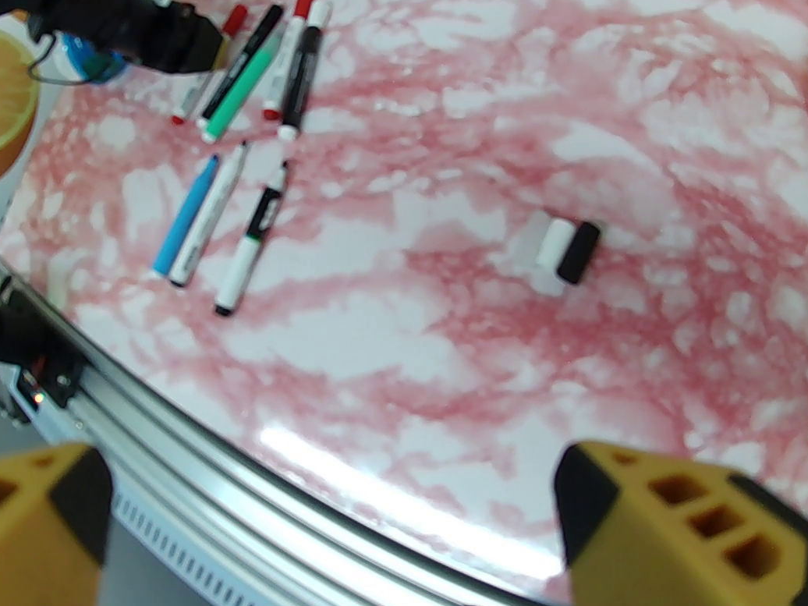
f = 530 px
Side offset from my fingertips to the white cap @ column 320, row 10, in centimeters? Left by 1.4 cm.
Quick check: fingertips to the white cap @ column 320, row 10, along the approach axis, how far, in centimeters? 43.7 cm.
